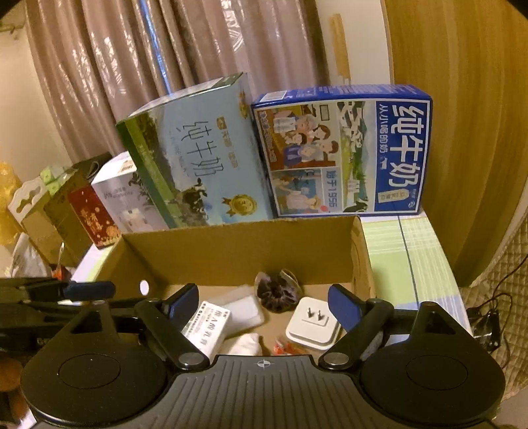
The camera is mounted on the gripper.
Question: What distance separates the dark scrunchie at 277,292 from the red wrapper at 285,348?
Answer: The vector from the dark scrunchie at 277,292 to the red wrapper at 285,348 has a length of 7.6cm.

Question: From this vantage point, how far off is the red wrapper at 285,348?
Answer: From the lens, the red wrapper at 285,348 is about 28.6cm away.

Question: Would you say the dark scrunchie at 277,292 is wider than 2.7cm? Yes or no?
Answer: yes

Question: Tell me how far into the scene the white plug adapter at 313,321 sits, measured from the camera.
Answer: The white plug adapter at 313,321 sits 28.2cm from the camera.

